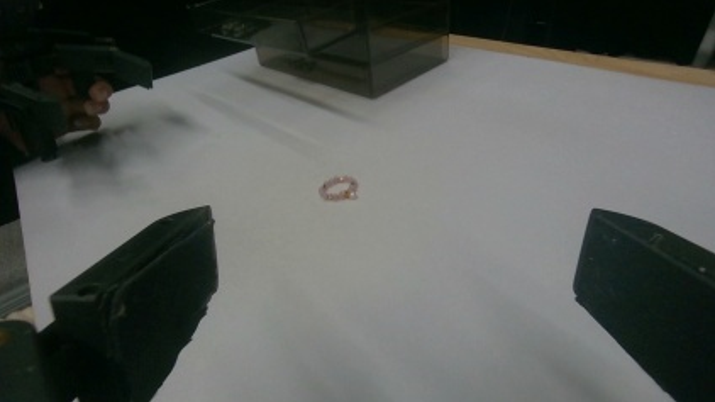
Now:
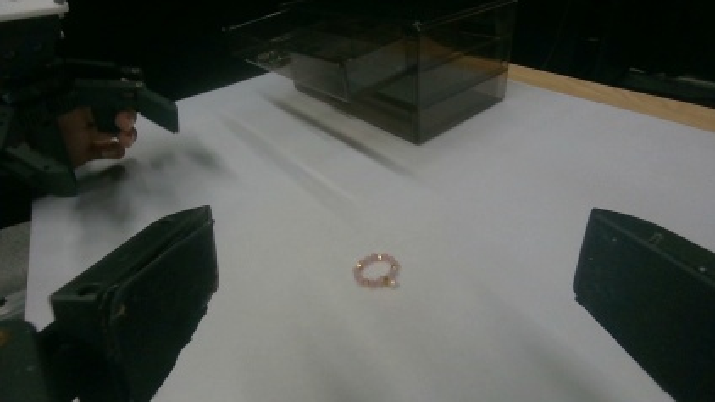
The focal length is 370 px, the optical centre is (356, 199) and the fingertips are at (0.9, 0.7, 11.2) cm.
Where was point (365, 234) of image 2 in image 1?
[328, 165]
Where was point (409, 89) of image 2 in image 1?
[360, 47]
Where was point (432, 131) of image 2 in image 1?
[385, 87]
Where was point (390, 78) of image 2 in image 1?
[343, 36]
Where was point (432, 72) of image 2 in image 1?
[381, 31]
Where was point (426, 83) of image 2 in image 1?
[375, 42]
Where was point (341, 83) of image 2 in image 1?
[298, 38]
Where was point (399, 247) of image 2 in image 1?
[358, 172]
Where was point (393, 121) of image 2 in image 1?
[350, 82]
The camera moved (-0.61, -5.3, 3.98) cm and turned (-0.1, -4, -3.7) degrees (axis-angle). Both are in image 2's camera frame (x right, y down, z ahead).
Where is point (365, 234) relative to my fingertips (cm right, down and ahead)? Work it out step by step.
Same point in image 1: (328, 165)
Lens distortion: small
Corrected for the turn = (328, 165) rotated by (0.1, 4, 3.7) degrees = (356, 164)
Parallax in y = 164 − 234 = -70 px
Pixels from centre = 164 − 199 = -35 px
Depth = (focal length × move down − pixels from centre × move ahead) ÷ parallax = (370 × (-5.3) − (-35) × 3.98) ÷ (-70) = (-1961 − (-139.3)) ÷ (-70) = -1821.7 ÷ (-70) = 26.0 cm
Right of the camera = (x − centre x) × depth ÷ focal length = (365 − 356) × 26.0 ÷ 370 = 0.6 cm
Down from the camera = (y − centre y) × depth ÷ focal length = (234 − 199) × 26.0 ÷ 370 = 2.5 cm
From the fingertips = (right, down, depth) − fingertips = (0.6, 2.5, 26.0) − (0.9, 0.7, 11.2) = (-0.3, 1.8, 14.8) cm
Between the fingers? no
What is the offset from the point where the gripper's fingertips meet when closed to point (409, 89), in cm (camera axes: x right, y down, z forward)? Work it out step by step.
Same point in image 1: (360, 47)
Lens distortion: small
Corrected for the turn = (360, 47) rotated by (0.1, 4, 3.7) degrees = (396, 47)
Parallax in y = 47 − 89 = -42 px
Pixels from centre = 47 − 199 = -152 px
Depth = (focal length × move down − pixels from centre × move ahead) ÷ parallax = (370 × (-5.3) − (-152) × 3.98) ÷ (-42) = (-1961 − (-604.96)) ÷ (-42) = -1356.04 ÷ (-42) = 32.3 cm
Right of the camera = (x − centre x) × depth ÷ focal length = (409 − 356) × 32.3 ÷ 370 = 4.6 cm
Down from the camera = (y − centre y) × depth ÷ focal length = (89 − 199) × 32.3 ÷ 370 = -9.6 cm
From the fingertips = (right, down, depth) − fingertips = (4.6, -9.6, 32.3) − (0.9, 0.7, 11.2) = (3.7, -10.3, 21.1) cm
Between the fingers? no
